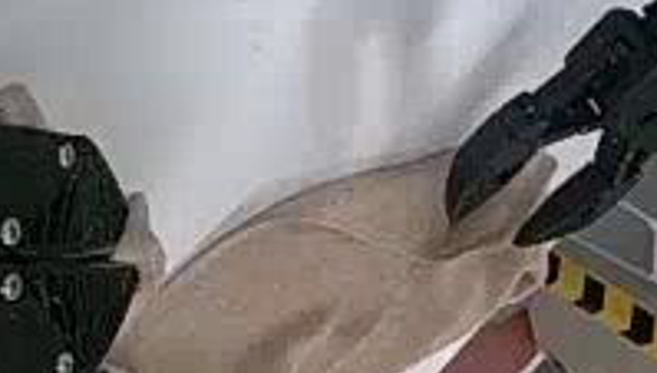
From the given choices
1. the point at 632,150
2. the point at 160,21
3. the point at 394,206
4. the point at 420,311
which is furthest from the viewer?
the point at 420,311

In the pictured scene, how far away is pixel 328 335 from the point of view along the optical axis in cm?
51.4

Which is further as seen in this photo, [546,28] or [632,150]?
[546,28]

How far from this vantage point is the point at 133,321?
16.10 inches

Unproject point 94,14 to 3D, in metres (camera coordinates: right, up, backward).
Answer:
(-0.099, 0.072, -0.321)

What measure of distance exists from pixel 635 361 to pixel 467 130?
7.092ft

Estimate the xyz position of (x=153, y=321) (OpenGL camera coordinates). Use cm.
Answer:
(-10.2, -8.0, -42.0)

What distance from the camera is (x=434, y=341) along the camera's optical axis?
595 mm

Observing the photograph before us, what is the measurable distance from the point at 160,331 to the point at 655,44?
0.330 meters

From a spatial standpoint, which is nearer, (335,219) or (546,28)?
(335,219)

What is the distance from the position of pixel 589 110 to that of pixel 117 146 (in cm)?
27.5

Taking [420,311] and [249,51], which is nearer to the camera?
[249,51]

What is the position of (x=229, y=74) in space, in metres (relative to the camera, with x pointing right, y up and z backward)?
(-0.050, 0.056, -0.378)

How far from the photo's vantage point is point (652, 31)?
0.406 m

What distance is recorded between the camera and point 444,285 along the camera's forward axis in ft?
1.922

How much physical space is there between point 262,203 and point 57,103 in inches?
5.56

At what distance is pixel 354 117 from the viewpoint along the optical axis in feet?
1.485

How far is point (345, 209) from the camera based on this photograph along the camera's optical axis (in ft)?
1.554

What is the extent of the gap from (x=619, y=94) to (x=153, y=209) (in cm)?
26.6

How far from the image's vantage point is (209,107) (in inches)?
14.96

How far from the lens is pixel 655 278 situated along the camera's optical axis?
7.111 feet

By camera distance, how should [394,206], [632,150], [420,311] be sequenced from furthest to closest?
[420,311] > [394,206] > [632,150]

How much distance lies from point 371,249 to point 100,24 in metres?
0.259
